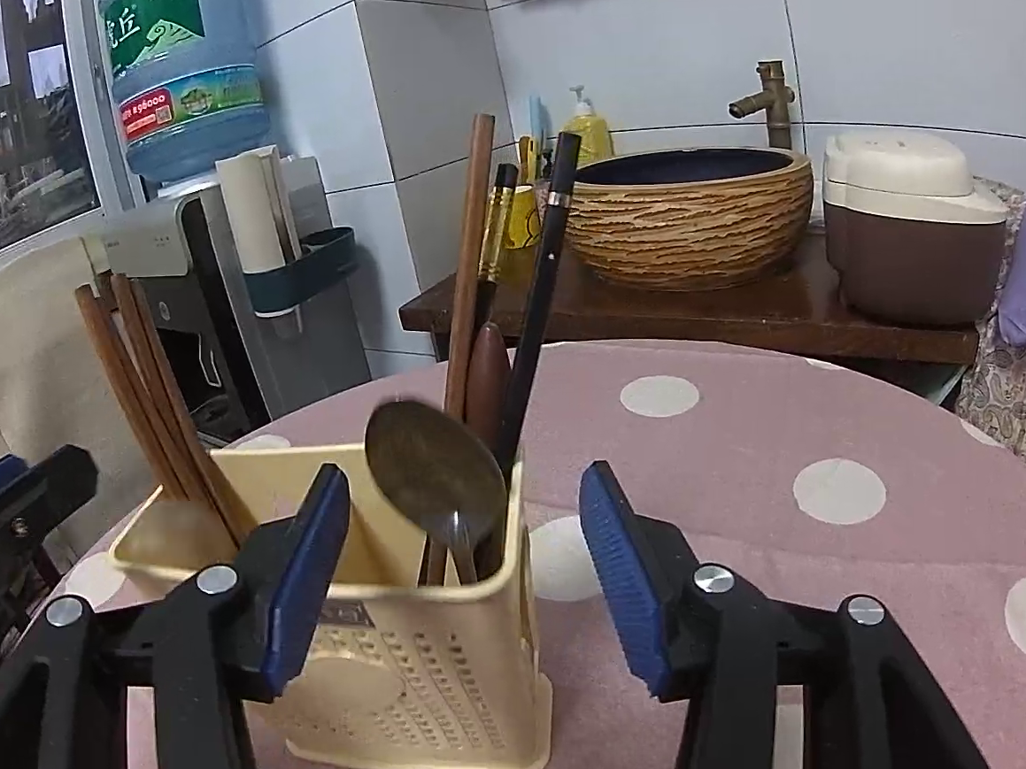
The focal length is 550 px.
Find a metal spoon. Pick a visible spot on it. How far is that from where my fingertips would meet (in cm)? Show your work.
Where the fingertips would meet: at (469, 486), depth ≈ 12.9 cm
Metal spoon: at (430, 465), depth ≈ 14.2 cm
Ahead = object depth - fingertip depth = 14.2 - 12.9 = 1.3 cm
Right of the fingertips ≈ -1.0 cm
Down from the fingertips ≈ -0.2 cm
Distance = √(ahead² + right² + down²) = √(1.3² + (-1.0)² + (-0.2)²) = 1.7 cm
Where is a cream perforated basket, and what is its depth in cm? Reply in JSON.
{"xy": [416, 680], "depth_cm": 14.9}
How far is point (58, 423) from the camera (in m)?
0.776
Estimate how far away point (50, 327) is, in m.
0.763
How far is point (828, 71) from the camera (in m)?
0.703
